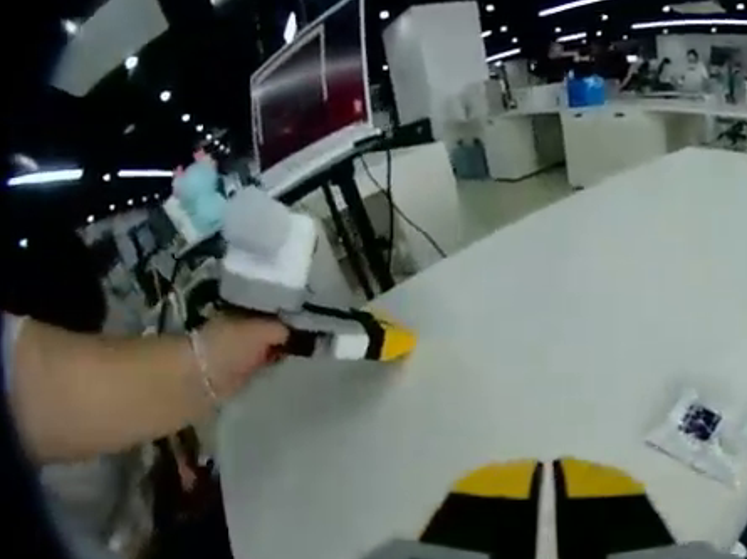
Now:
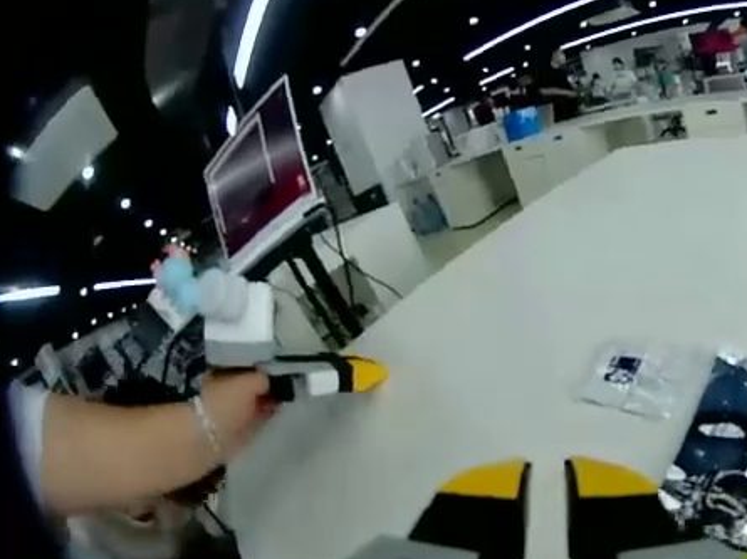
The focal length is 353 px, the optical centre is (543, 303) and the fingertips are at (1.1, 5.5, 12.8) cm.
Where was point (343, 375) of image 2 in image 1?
[373, 341]
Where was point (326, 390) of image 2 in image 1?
[352, 354]
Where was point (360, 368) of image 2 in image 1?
[391, 335]
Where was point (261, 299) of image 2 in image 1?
[301, 239]
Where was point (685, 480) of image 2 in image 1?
[745, 558]
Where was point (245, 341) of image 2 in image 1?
[272, 282]
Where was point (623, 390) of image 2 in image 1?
[697, 445]
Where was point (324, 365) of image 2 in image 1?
[355, 325]
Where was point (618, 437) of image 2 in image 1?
[686, 496]
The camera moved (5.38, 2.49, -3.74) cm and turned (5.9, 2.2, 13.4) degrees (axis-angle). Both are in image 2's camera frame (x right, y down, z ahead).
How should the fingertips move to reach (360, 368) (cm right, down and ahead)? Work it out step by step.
Same point in image 1: (391, 335)
Lens distortion: significant, but it mostly cancels in the depth
Corrected for the turn = (391, 335) rotated by (-5.9, -2.2, -13.4) degrees = (388, 410)
Parallax in y = 410 - 368 = 42 px
Pixels from centre = 410 - 303 = 107 px
Depth = (focal length × move down - pixels from centre × move ahead) / parallax = (353 × 2.49 - 107 × (-3.74)) / 42 = (878.97 - (-400.18)) / 42 = 1279.15 / 42 = 30.5 cm
Right of the camera ≈ -17.8 cm
Down from the camera ≈ 6.3 cm
Offset = (right, down, depth) - fingertips = (-17.8, 6.3, 30.5) - (1.1, 5.5, 12.8) = (-18.9, 0.8, 17.7) cm
Between the fingers? no
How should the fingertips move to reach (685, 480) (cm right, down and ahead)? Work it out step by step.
Same point in image 1: (745, 558)
Lens distortion: too large to triangulate
Depth by eye ≈ 14.7 cm
Right of the camera ≈ 7.0 cm
Down from the camera ≈ 8.7 cm
Offset = (right, down, depth) - fingertips = (7.0, 8.7, 14.7) - (1.1, 5.5, 12.8) = (5.9, 3.2, 1.9) cm
Between the fingers? no
